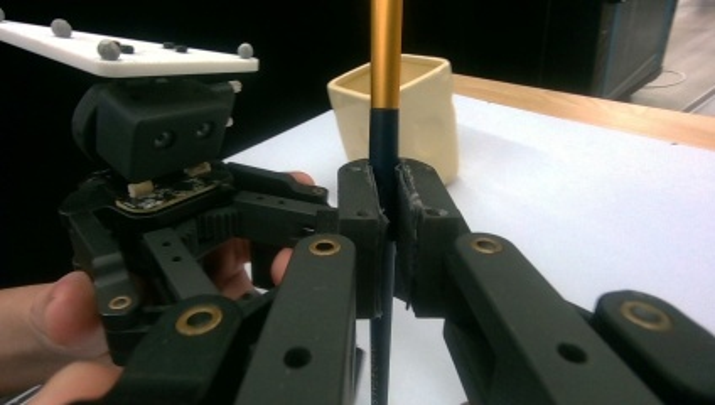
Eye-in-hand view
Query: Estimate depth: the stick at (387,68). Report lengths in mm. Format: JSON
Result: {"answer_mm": 83}
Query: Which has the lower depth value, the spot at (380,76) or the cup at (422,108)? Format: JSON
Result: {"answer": "spot at (380,76)"}
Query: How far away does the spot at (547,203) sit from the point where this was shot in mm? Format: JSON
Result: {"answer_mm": 296}
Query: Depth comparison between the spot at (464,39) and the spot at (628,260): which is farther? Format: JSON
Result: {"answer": "spot at (464,39)"}
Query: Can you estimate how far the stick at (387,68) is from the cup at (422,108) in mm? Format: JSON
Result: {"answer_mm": 205}
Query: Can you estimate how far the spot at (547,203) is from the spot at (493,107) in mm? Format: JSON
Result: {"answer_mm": 199}
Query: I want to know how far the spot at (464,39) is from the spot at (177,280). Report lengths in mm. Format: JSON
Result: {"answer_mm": 1435}
